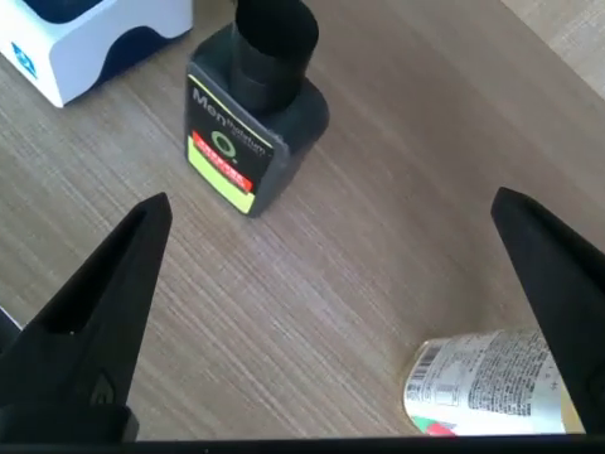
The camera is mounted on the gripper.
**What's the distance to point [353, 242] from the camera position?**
11.2 inches

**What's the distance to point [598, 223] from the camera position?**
13.8 inches

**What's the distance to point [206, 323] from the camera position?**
9.8 inches

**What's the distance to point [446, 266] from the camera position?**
11.8 inches

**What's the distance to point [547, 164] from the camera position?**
14.0 inches

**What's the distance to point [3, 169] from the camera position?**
9.4 inches

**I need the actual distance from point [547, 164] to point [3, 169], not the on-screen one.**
16.1 inches

